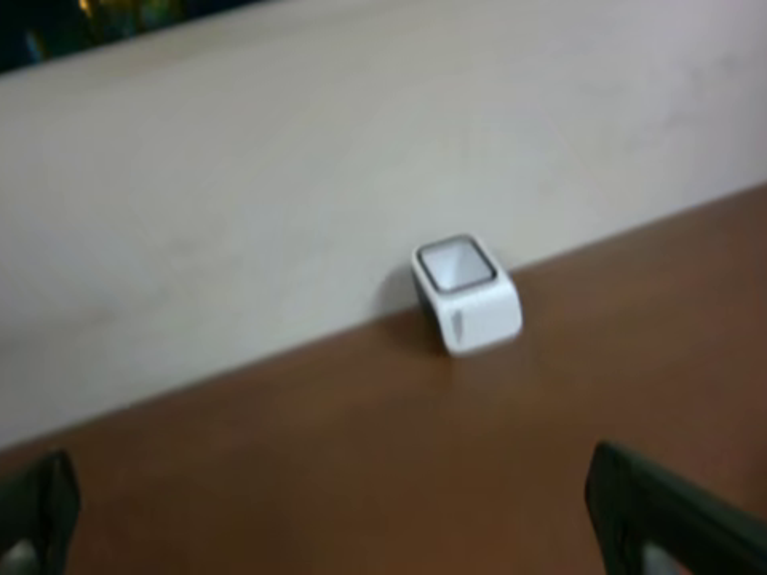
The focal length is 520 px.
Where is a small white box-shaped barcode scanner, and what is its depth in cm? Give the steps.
Position in the image: (464, 281)
Edge pixels: (426, 306), (509, 277)
Size in pixels = √((509 − 426)² + (306 − 277)²) = 88 px
True size ≈ 9.5 cm
Distance = focal length × true size / size in pixels = 520 × 9.5 / 88 = 56.1 cm
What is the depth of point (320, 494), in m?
0.453
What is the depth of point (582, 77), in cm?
62.9
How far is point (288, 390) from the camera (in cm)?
60.3
